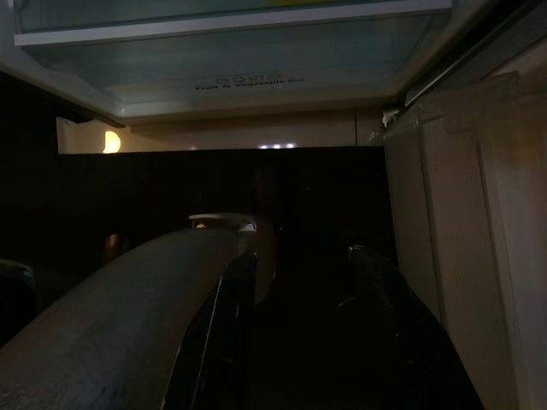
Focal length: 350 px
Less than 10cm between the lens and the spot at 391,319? yes
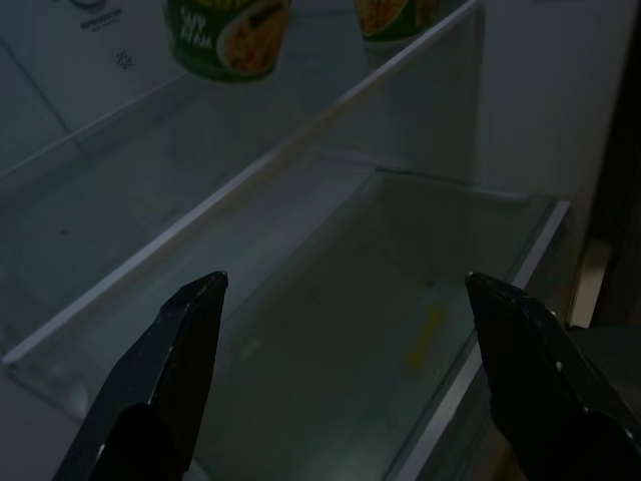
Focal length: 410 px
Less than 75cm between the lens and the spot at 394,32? yes
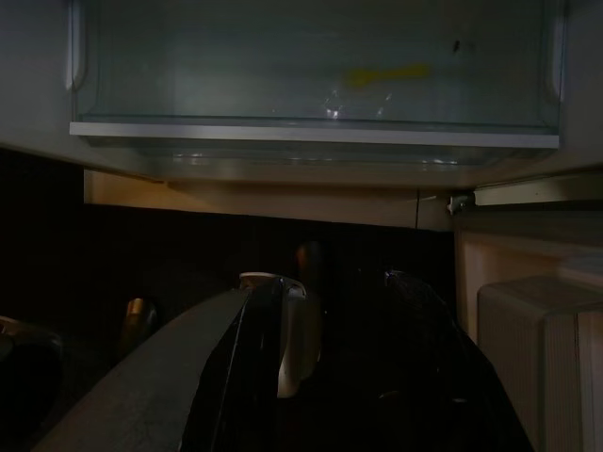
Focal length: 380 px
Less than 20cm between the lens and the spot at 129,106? no
